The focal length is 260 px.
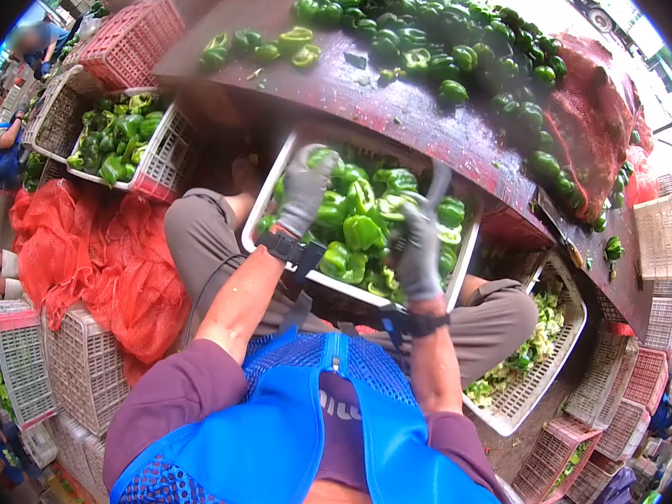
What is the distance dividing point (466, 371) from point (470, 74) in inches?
27.76

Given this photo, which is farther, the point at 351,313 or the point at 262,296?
the point at 351,313

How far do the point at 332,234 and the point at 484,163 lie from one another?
413mm

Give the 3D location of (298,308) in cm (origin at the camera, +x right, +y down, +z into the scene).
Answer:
(-6.7, 10.2, 45.7)

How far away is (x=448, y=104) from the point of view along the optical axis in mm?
534

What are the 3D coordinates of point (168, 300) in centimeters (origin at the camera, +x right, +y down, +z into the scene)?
(-57.5, 15.9, 75.2)

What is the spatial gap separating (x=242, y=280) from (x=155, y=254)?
25.22 inches

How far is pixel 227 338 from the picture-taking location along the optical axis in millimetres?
322

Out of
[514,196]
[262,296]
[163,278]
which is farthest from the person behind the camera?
[163,278]

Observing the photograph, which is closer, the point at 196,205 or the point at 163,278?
the point at 196,205

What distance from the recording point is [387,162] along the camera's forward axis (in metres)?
0.602

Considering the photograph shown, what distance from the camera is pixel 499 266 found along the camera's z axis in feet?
2.634

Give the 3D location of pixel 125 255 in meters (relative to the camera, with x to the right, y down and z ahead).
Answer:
(-0.778, -0.001, 0.735)

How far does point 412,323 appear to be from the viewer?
14.57 inches

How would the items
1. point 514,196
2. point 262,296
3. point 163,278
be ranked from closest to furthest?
point 262,296, point 514,196, point 163,278

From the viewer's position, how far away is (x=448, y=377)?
1.080 ft

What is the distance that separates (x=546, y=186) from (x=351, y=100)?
22.39 inches

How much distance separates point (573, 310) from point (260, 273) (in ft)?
3.257

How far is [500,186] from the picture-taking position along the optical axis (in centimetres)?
52.1

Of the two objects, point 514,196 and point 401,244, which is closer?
point 401,244

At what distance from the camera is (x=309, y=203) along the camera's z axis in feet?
1.238

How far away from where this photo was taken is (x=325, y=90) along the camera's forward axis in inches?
20.87

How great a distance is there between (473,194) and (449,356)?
16.17 inches
